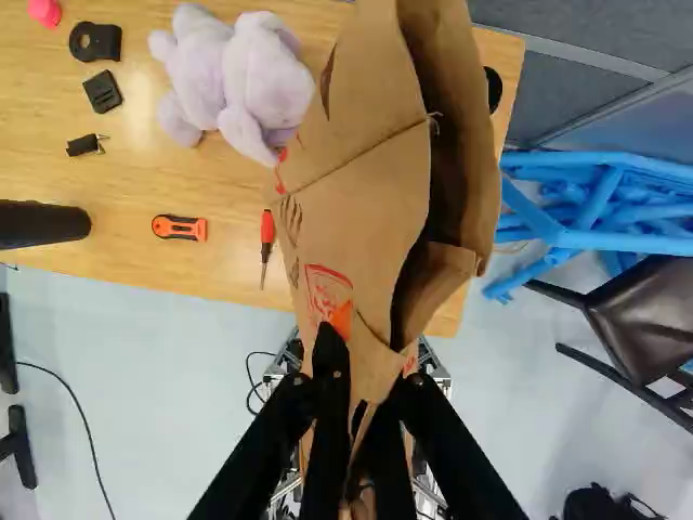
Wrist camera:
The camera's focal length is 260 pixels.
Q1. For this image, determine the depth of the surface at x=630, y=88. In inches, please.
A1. 23 in

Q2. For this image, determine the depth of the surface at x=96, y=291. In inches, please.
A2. 50 in

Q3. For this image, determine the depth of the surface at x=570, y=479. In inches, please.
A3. 58 in

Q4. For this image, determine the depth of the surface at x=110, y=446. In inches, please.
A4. 57 in

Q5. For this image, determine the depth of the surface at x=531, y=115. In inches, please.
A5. 32 in

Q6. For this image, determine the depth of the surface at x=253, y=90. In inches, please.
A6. 13 in

